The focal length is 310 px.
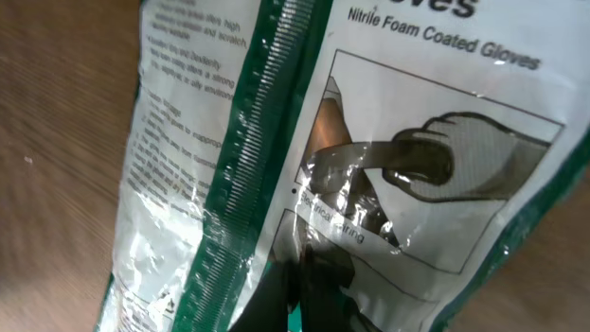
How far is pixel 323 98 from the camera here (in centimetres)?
8.0

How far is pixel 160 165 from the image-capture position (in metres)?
0.110

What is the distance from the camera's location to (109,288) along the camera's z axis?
0.160 metres

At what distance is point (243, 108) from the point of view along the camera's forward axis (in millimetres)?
93

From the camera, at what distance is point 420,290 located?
0.074 meters

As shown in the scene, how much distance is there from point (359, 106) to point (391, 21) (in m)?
0.020

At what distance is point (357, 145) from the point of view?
7.7 cm

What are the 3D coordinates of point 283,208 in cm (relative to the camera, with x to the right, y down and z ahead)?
(-0.3, 1.2, 8.9)

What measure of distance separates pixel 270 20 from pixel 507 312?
0.099 metres

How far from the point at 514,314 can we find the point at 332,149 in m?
0.061

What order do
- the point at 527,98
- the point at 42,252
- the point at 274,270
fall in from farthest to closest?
the point at 42,252, the point at 274,270, the point at 527,98

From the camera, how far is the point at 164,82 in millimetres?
105

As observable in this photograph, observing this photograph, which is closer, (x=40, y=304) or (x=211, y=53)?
(x=211, y=53)

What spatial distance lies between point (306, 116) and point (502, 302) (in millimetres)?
69

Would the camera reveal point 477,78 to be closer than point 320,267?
Yes

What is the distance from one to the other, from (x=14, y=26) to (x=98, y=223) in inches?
4.91

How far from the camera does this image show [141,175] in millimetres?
115

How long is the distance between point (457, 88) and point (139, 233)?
11.8 centimetres

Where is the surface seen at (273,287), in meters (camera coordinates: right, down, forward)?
(-0.005, 0.030, 0.075)

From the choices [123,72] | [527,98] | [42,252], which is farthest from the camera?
[42,252]

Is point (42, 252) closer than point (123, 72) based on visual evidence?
No

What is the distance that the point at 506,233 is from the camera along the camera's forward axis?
0.068m

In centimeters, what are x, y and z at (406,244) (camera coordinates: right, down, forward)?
(2.6, 1.8, 7.2)
